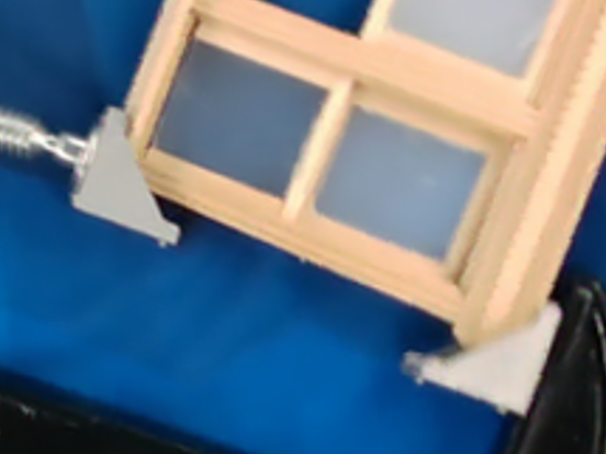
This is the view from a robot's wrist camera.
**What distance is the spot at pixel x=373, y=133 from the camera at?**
~43.5 centimeters

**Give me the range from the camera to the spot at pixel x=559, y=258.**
~41.8 centimeters

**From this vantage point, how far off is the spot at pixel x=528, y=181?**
~42.4 centimeters

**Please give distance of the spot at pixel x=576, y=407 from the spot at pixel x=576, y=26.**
~12.4 centimeters

